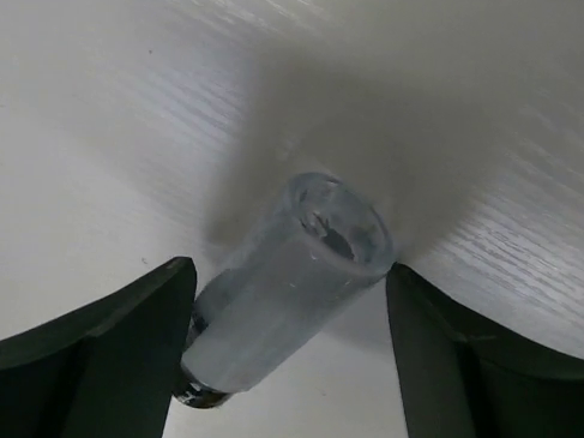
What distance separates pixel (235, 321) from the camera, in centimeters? 13.2 cm
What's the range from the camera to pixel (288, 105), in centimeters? 12.6 cm
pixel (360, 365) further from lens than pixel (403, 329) Yes
